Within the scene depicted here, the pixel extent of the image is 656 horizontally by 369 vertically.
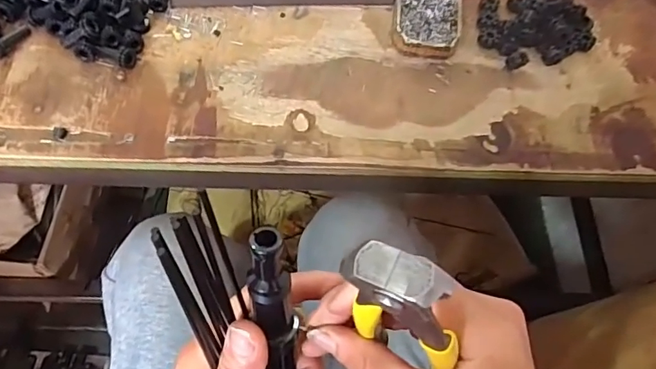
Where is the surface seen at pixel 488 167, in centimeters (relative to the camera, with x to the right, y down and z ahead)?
(13.6, -1.5, 42.9)

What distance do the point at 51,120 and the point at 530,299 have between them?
100.7cm

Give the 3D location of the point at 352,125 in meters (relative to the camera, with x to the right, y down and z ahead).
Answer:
(0.021, -0.052, 0.437)

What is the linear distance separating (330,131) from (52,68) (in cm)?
25.6

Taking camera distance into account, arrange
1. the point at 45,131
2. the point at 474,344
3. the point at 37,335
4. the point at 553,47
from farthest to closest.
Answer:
1. the point at 37,335
2. the point at 553,47
3. the point at 45,131
4. the point at 474,344

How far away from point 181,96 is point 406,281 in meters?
0.347

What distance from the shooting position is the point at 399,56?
1.548ft

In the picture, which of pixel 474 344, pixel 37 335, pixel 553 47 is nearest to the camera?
pixel 474 344

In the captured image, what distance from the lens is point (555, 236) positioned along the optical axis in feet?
3.722

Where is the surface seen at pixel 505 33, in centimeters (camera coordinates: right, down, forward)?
(16.9, -14.4, 48.5)

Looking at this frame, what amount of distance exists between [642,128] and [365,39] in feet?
0.845

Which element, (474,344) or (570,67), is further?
(570,67)

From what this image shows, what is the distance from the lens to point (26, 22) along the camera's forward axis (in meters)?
0.446

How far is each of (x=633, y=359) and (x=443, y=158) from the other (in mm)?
349

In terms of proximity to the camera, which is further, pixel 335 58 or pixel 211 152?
pixel 335 58

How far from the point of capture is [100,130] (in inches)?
16.30

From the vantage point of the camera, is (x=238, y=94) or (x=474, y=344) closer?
(x=474, y=344)

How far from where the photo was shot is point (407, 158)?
42.7 cm

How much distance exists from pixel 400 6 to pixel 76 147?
1.040 ft

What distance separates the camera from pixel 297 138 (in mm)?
426

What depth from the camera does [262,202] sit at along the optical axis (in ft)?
3.832

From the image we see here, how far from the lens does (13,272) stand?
0.909 meters

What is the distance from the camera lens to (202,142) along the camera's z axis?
1.370ft
